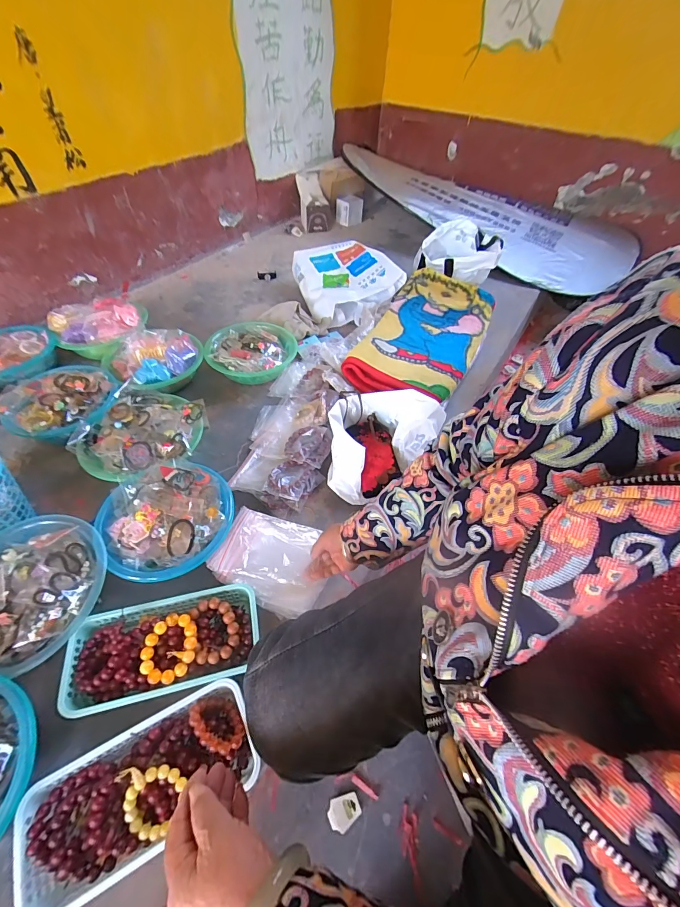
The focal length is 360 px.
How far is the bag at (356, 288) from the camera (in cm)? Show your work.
Opposite edges: (293, 277), (406, 277)
Real span: about 38.7 cm
Apparent span = 406 - 293 = 113 px
Depth = focal length * real span / apparent span = 360 * 38.7 / 113 = 123.3 cm
